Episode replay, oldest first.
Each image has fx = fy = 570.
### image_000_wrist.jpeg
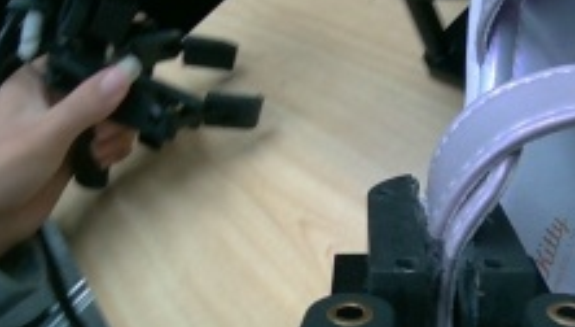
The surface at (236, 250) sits 13.7 inches from the camera.
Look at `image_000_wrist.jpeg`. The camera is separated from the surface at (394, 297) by 3.1 inches.
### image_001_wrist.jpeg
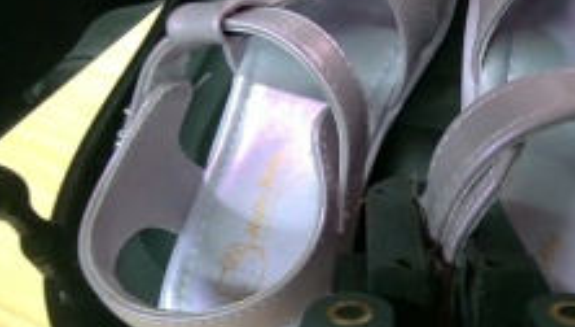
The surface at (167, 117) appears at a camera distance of 6.8 inches.
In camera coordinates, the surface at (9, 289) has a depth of 14.8 inches.
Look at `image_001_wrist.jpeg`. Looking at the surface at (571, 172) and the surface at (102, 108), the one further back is the surface at (102, 108).
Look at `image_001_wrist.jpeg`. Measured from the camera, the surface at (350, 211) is 5.5 inches away.
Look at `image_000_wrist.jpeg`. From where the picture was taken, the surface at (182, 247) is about 14.8 inches away.
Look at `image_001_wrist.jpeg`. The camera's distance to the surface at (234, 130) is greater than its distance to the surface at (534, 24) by 2.3 inches.
